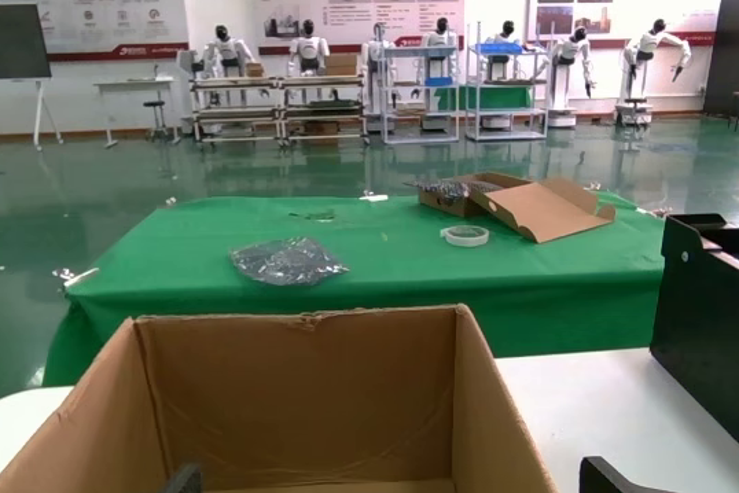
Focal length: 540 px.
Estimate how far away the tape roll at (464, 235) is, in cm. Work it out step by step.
Real size ≈ 9.0 cm
Opposite edges: (441, 236), (488, 236)
Apparent size = 488 - 441 = 47 px
Depth = focal length × real size / apparent size = 540 × 9.0 / 47 = 103.4 cm
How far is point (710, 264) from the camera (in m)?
0.49
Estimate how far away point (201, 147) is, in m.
6.59
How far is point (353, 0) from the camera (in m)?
7.09
